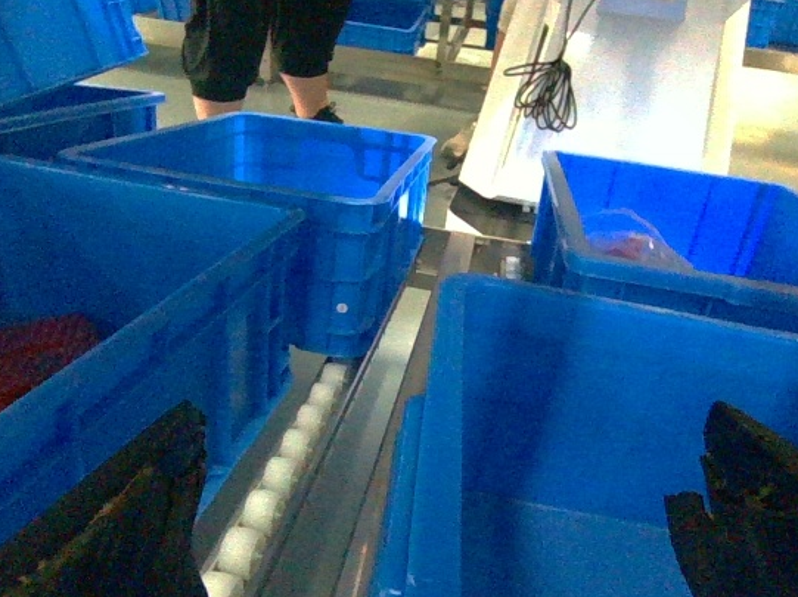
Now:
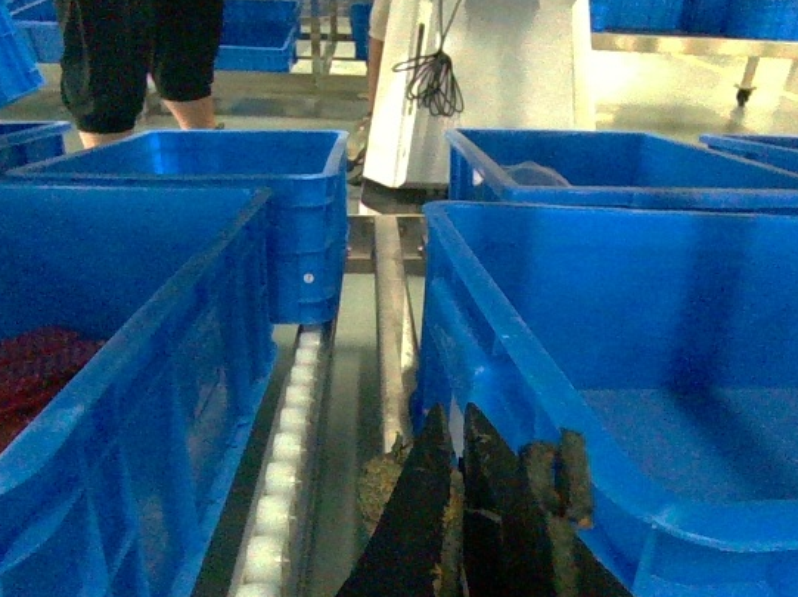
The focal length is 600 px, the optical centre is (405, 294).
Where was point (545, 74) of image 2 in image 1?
[676, 97]
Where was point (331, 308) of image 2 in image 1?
[365, 342]
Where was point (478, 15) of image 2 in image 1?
[611, 21]
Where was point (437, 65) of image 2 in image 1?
[553, 74]
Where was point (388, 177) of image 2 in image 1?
[484, 186]
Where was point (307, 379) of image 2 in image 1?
[314, 423]
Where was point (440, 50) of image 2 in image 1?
[559, 58]
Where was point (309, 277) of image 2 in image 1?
[342, 307]
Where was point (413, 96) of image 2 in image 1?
[522, 104]
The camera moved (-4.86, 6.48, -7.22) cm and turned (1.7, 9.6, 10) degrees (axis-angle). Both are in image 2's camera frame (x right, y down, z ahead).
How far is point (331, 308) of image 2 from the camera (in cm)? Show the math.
Same point in image 1: (365, 342)
Lens distortion: small
Without the rotation = (365, 342) rotated by (-1.7, -9.6, -10) degrees = (273, 377)
Parallax in y = 377 − 308 = 69 px
Pixels from centre = 377 − 294 = 83 px
Depth = (focal length × move down − pixels from centre × move ahead) / parallax = (600 × 6.48 − 83 × (-7.22)) / 69 = (3888 − (-599.26)) / 69 = 4487.26 / 69 = 65.0 cm
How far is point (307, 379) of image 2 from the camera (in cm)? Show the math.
Same point in image 1: (314, 423)
Lens distortion: small
Without the rotation = (314, 423) rotated by (-1.7, -9.6, -10) degrees = (234, 470)
Parallax in y = 470 − 379 = 91 px
Pixels from centre = 470 − 294 = 176 px
Depth = (focal length × move down − pixels from centre × move ahead) / parallax = (600 × 6.48 − 176 × (-7.22)) / 91 = (3888 − (-1270.72)) / 91 = 5158.72 / 91 = 56.7 cm
